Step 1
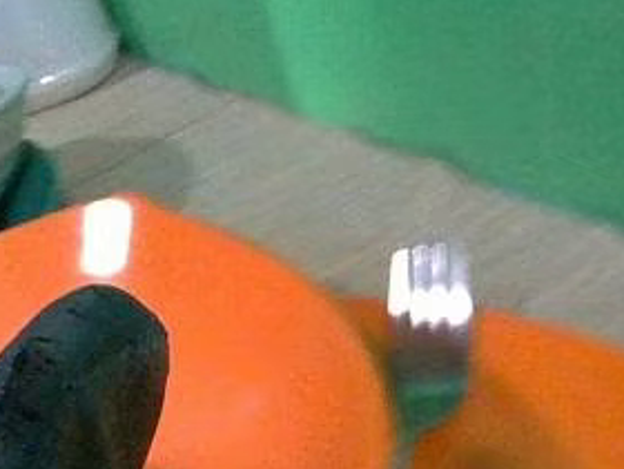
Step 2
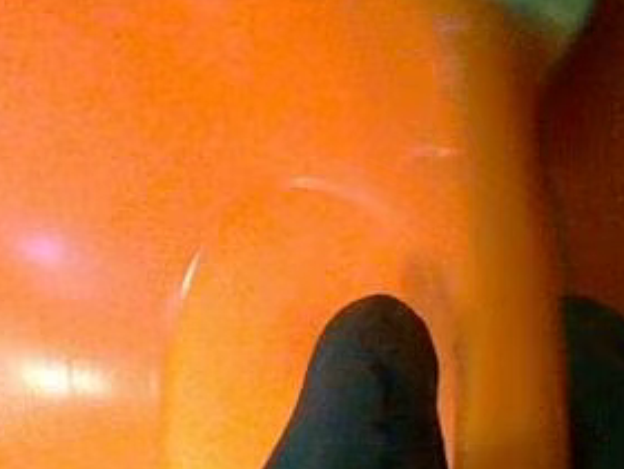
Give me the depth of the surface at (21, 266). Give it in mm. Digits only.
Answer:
186
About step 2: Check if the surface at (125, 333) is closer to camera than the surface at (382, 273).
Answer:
Nope.
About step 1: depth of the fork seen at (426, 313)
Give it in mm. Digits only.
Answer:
239
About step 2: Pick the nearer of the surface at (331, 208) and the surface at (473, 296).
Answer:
surface at (473, 296)
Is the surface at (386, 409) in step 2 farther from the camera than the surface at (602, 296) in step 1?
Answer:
Nope.
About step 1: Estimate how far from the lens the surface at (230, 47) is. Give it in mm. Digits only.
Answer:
435
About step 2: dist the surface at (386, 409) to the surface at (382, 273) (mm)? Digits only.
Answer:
65
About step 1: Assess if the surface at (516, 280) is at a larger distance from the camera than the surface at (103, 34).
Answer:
Nope.
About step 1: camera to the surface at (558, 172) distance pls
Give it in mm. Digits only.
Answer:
277
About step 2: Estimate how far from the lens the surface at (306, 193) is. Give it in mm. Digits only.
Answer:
150
